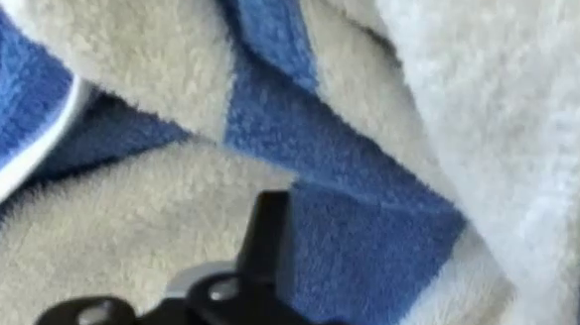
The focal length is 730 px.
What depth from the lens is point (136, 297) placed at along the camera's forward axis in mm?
225

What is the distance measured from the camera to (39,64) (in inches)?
7.28

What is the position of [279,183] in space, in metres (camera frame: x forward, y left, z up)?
(0.209, 0.003, -0.006)

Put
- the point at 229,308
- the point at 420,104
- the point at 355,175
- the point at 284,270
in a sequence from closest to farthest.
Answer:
the point at 229,308 < the point at 284,270 < the point at 420,104 < the point at 355,175

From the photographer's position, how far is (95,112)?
0.195 meters

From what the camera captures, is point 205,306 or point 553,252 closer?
point 205,306

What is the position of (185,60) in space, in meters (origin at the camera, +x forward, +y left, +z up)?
(0.166, 0.023, 0.023)

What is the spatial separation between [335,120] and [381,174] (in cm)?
2.1

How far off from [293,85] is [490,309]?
0.100 meters

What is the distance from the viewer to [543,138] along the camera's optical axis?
156 millimetres

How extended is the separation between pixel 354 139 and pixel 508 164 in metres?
0.042

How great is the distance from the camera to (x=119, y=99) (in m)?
0.194

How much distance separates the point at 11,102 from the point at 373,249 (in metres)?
0.109

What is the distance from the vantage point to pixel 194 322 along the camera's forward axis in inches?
4.52

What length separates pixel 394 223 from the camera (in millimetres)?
220

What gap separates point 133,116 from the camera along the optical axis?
19.6 cm

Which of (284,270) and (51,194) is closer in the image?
(284,270)

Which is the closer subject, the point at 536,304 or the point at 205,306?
the point at 205,306

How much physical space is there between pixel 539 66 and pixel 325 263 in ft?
0.326

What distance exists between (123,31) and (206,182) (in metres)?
0.056

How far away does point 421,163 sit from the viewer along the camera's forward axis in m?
0.181

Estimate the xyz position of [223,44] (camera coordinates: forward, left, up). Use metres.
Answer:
(0.169, 0.015, 0.028)

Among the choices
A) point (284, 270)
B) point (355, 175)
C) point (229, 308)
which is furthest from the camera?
point (355, 175)
